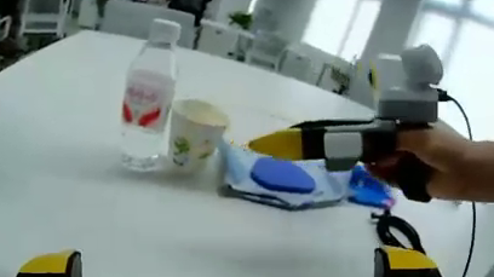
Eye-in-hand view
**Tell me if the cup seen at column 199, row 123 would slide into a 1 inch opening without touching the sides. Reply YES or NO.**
NO

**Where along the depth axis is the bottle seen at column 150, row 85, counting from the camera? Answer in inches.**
10 inches

